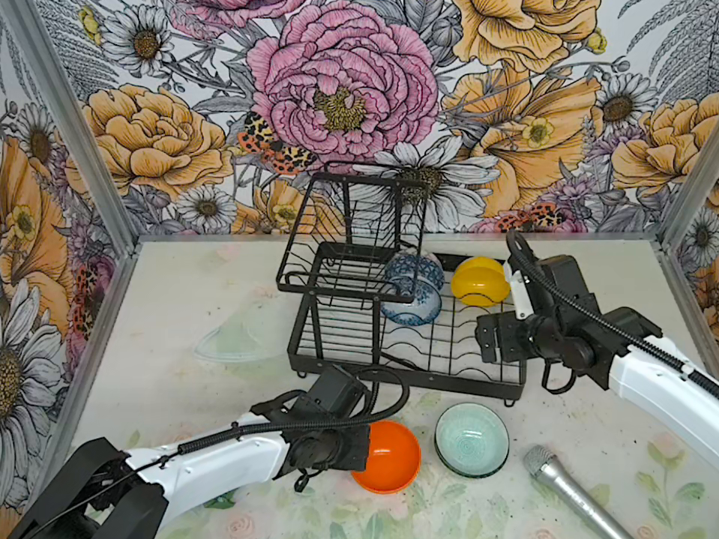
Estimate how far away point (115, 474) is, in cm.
49.0
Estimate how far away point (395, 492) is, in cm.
86.3
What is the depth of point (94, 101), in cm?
102.5
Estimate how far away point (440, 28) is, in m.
0.93
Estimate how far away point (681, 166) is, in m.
1.15
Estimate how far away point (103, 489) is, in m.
0.50
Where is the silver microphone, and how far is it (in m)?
(541, 459), 0.874 m
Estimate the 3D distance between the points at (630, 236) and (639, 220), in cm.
3.9
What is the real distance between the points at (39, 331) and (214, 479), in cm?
60.2
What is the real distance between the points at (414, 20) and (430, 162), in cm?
27.9
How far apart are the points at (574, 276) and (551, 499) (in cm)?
40.9
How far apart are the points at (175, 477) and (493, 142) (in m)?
0.85
